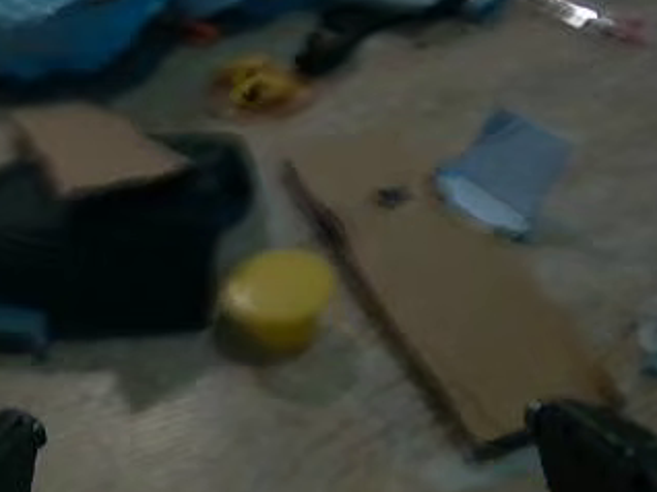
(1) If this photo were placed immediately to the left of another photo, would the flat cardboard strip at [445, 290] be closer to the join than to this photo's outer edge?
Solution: Yes.
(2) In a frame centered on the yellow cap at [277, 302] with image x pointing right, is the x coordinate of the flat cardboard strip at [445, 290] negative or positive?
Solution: Positive.
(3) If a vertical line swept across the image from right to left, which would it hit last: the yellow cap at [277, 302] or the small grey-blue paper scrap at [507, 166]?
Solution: The yellow cap.
